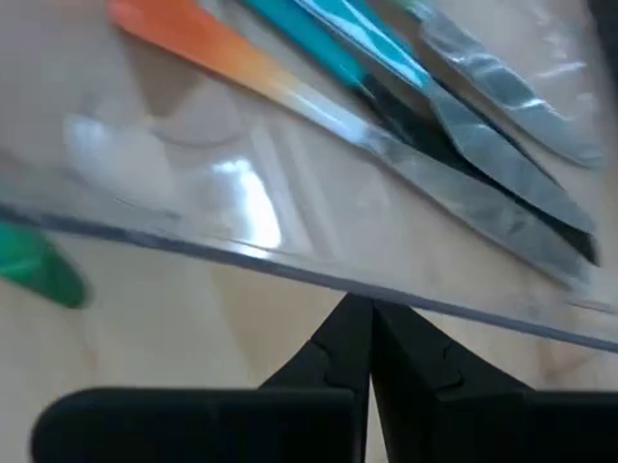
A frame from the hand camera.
**Question:** How far away does the point at (95, 125) sit from the point where this was shot in cm?
**Answer:** Estimated at 14.7 cm.

**Question:** How much distance separates the camera from the point at (493, 383) in cm?
**Answer:** Approximately 5.9 cm.

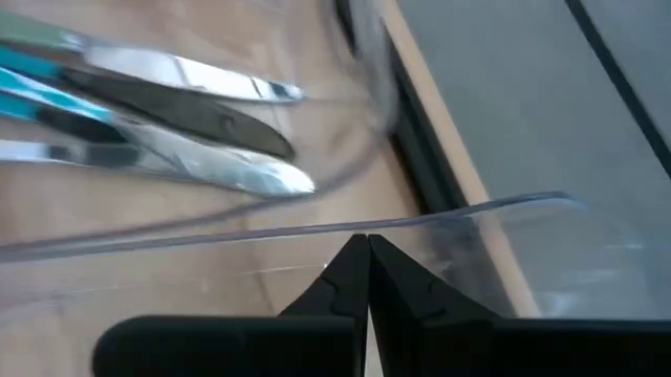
**Question:** How far away does the point at (377, 113) sit from the point where this was shot in cm?
**Answer:** Estimated at 21.0 cm.

**Question:** How much distance separates the camera from the point at (73, 63) in cm?
**Answer:** Approximately 18.4 cm.

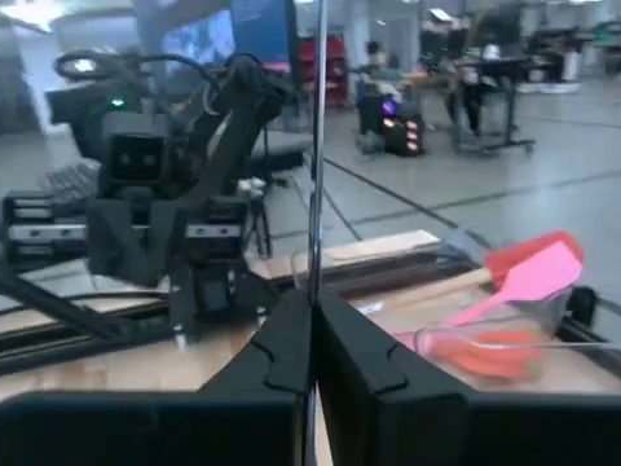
**Question:** How far away does the point at (448, 228) sit from the point where this was shot in cm?
**Answer:** Estimated at 304.4 cm.

**Question:** How much distance separates the camera from the point at (435, 167) in cm?
**Answer:** Approximately 447.4 cm.

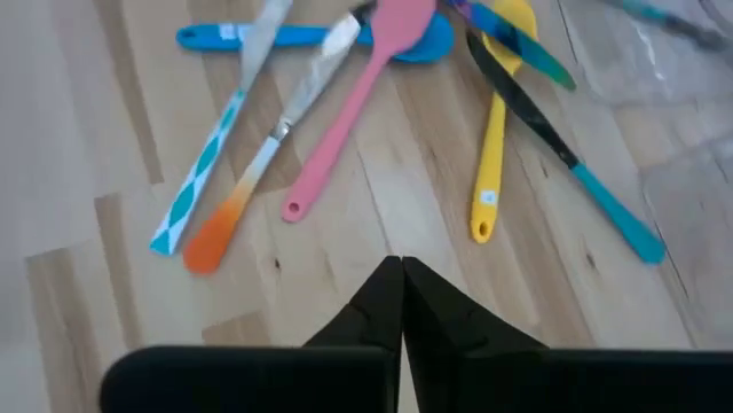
**Question:** How far away does the point at (526, 282) sit from the point where this was shot in cm?
**Answer:** Estimated at 27.3 cm.

**Question:** How much distance separates the camera from the point at (243, 139) in cm?
**Answer:** Approximately 26.0 cm.

